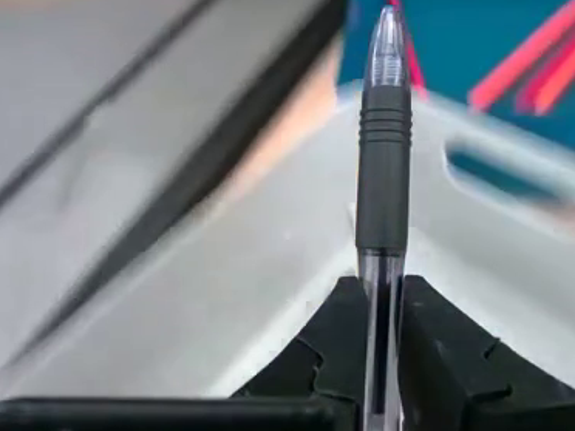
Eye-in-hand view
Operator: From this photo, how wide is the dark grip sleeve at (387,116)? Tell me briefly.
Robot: The real width of the dark grip sleeve at (387,116) is roughly 1.0 centimetres.
